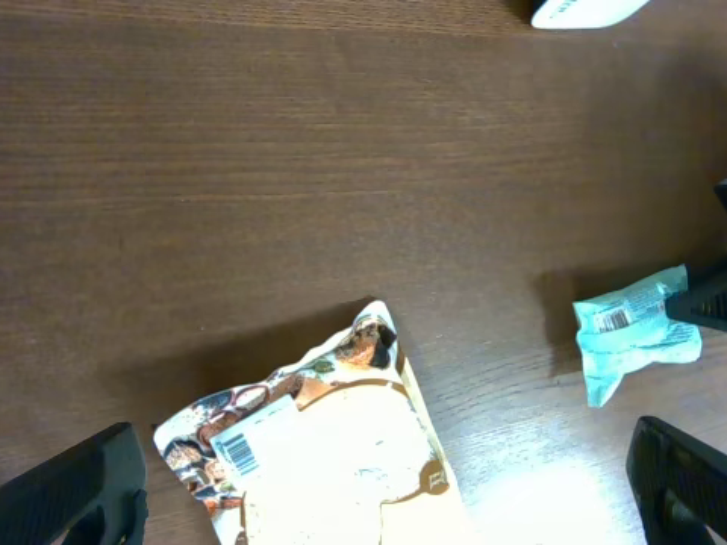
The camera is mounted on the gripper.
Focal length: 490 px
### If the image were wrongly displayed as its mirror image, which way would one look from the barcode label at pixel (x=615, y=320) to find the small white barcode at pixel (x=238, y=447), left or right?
Right

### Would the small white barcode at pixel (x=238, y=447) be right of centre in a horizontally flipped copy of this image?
Yes

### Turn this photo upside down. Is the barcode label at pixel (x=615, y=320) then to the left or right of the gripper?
Left

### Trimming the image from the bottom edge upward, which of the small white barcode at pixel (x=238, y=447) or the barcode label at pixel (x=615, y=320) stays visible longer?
The barcode label

